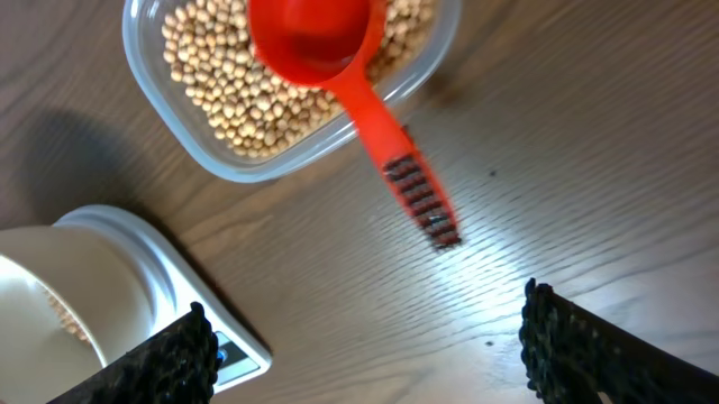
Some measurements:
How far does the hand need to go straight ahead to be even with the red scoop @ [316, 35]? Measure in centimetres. ~13 centimetres.
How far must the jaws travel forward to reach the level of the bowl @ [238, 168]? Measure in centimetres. ~12 centimetres.
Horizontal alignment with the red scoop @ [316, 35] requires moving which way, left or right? Left.
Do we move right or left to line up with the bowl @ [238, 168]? Left.
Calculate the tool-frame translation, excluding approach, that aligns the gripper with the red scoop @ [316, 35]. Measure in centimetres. Left: 2 centimetres, up: 7 centimetres.
